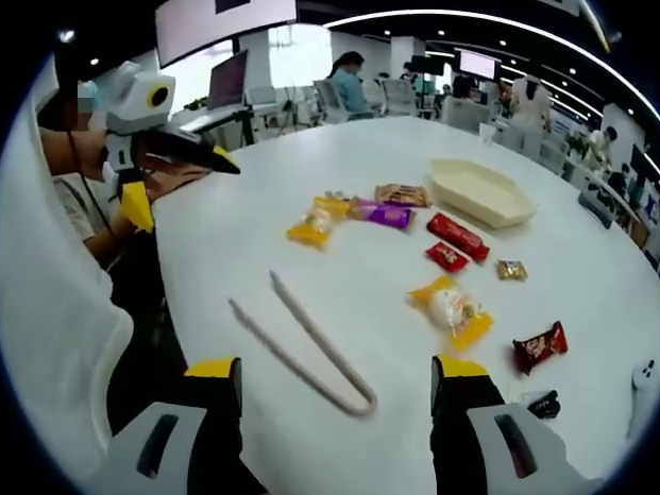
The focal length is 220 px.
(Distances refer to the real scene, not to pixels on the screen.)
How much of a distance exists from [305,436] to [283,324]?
92 millimetres

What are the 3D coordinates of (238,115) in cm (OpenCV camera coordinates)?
(-32.1, -46.4, 64.2)

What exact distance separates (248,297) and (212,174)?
1.252 ft

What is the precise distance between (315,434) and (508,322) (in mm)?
194

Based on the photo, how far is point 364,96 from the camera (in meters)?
1.643

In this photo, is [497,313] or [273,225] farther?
[273,225]

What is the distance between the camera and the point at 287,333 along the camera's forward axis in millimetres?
170

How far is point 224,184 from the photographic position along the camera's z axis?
39.4 centimetres

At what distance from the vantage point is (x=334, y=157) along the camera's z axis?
45.8 centimetres

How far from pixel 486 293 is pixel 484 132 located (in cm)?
81.3

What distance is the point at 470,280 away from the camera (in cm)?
19.8

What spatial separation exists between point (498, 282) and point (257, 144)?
66.3cm

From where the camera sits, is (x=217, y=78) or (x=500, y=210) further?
(x=217, y=78)

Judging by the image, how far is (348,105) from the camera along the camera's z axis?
5.457ft

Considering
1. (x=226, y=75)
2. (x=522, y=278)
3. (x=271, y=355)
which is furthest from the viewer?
(x=226, y=75)

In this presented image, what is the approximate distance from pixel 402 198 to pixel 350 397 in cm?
25.4

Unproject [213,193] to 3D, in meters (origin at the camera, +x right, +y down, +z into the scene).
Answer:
(-0.216, -0.100, 0.368)

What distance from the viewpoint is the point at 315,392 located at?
0.435ft

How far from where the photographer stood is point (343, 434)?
0.108m

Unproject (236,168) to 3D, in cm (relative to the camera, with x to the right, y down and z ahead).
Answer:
(-11.8, -10.0, 25.4)

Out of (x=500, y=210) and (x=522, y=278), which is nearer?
(x=522, y=278)

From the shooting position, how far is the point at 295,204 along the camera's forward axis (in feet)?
1.028

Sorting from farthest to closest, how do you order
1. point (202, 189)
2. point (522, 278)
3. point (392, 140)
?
point (392, 140)
point (202, 189)
point (522, 278)
